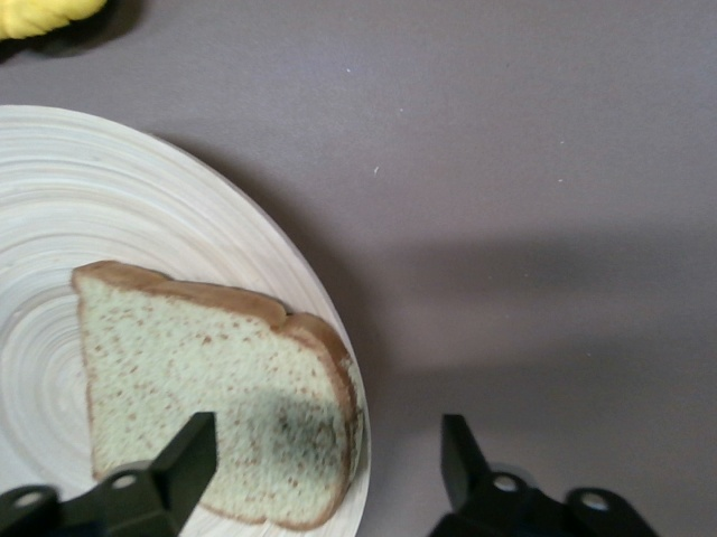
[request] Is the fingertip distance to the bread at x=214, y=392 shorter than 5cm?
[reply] Nope.
